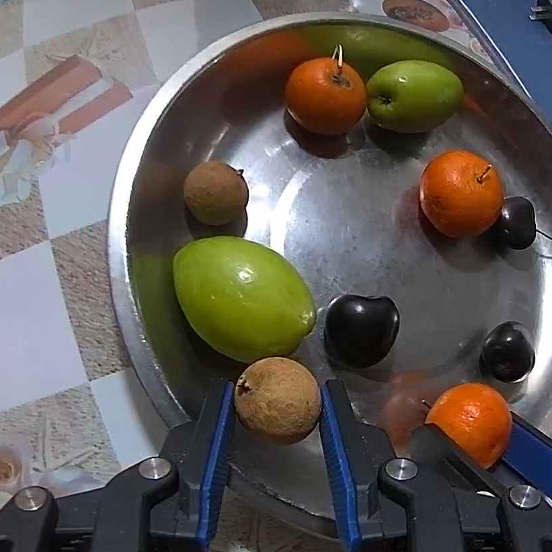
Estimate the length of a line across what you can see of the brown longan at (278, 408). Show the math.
Physical span ≈ 2.5 cm
Edges: (278, 357), (278, 444)
Apparent span = 444 - 357 = 87 px
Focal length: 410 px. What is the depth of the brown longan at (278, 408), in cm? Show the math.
Depth = focal length · physical span / apparent span = 410 · 2.5 / 87 = 11.8 cm
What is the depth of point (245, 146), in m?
0.177
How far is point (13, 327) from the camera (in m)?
0.144
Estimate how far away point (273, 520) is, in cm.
14.3
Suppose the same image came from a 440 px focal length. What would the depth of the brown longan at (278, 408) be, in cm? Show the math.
Depth = focal length · physical span / apparent span = 440 · 2.5 / 87 = 12.6 cm
